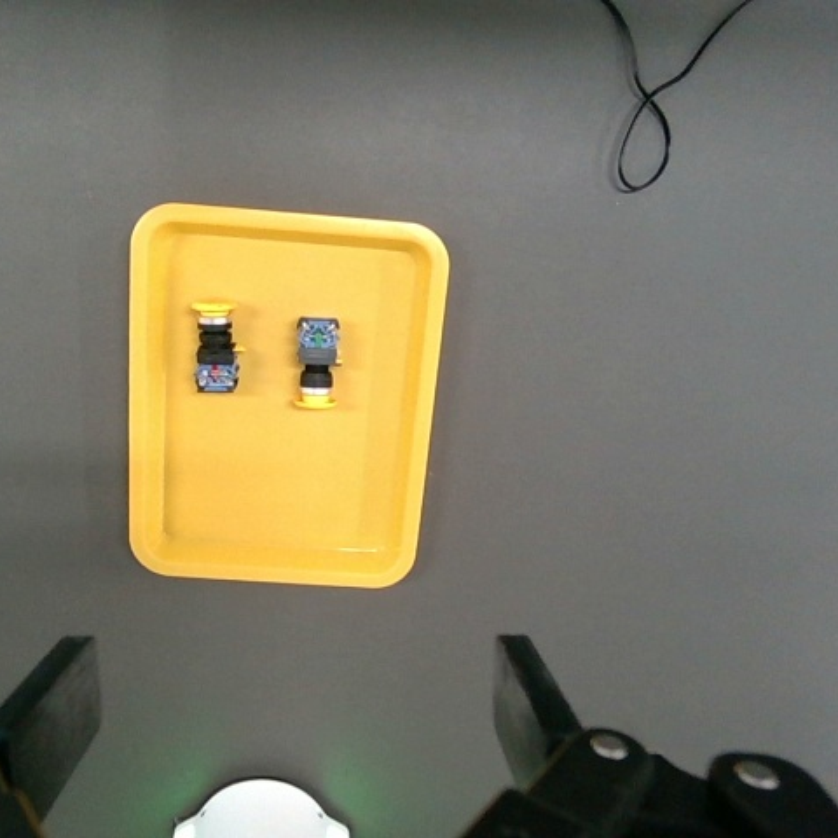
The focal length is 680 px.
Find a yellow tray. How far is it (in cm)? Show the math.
Position in the image: (255, 487)
Edges: (266, 580), (292, 214)
Apparent span = √((292 - 266)² + (580 - 214)²) = 367 px
Actual span ≈ 33.5 cm
Distance from the camera = focal length × actual span / apparent span = 680 × 33.5 / 367 = 62.1 cm
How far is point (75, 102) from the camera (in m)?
0.56
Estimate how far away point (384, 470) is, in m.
0.64
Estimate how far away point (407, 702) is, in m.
0.71
